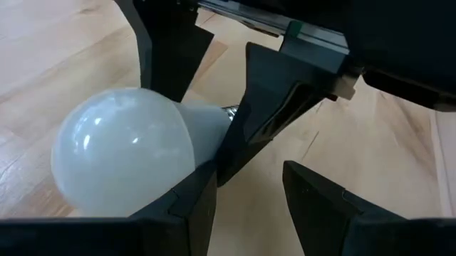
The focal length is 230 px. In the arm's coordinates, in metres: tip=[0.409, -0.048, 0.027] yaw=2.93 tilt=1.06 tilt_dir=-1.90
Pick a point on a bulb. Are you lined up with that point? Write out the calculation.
Bulb: at (137, 139)
Going straight down, the gripper lands at: (251, 170)
Error right in the image ≈ -0.050 m
Error up in the image ≈ -0.002 m
Image right, in the arm's axes = (cos(yaw), sin(yaw)) = (cos(2.93), sin(2.93)) = (-0.978, 0.210)
Image up, in the arm's axes = (-sin(yaw), cos(yaw)) = (-0.210, -0.978)
Move = error right × image right + error up × image up = -0.050 × (-0.978, 0.210) + (-0.002) × (-0.210, -0.978) = (0.049, -0.009) m
Goal = tip + move = (0.409, -0.048) + (0.049, -0.009) = (0.458, -0.057) m
Length of the move = √(0.049² + (-0.009)²) = 0.050 m
Lined up (within 0.02 m)? 0.050 ≥ 0.02, so no
